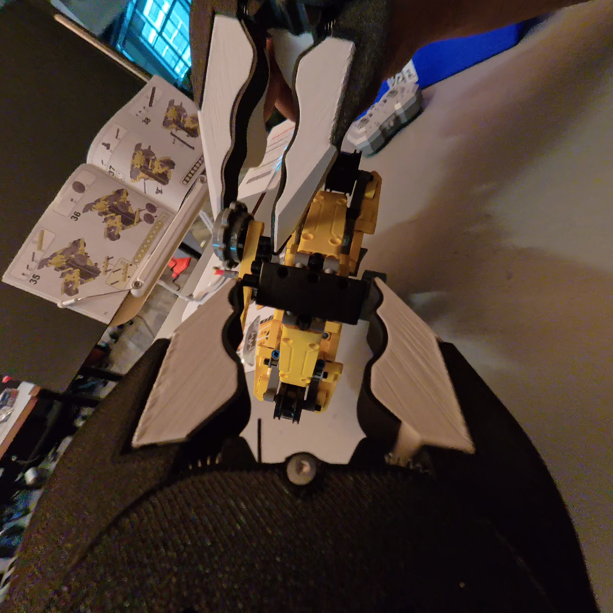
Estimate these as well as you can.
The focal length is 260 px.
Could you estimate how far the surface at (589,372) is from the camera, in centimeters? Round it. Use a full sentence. Seen from the camera, the surface at (589,372) lies at a depth of 15cm.
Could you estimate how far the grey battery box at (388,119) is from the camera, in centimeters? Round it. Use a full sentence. Seen from the camera, the grey battery box at (388,119) lies at a depth of 36cm.
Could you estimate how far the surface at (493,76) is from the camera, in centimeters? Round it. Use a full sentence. Seen from the camera, the surface at (493,76) lies at a depth of 31cm.
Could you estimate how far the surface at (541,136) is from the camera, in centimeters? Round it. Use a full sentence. Seen from the camera, the surface at (541,136) lies at a depth of 24cm.
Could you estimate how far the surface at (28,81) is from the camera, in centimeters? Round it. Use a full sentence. Seen from the camera, the surface at (28,81) lies at a depth of 34cm.
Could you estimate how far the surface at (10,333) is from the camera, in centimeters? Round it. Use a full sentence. Seen from the camera, the surface at (10,333) lies at a depth of 32cm.
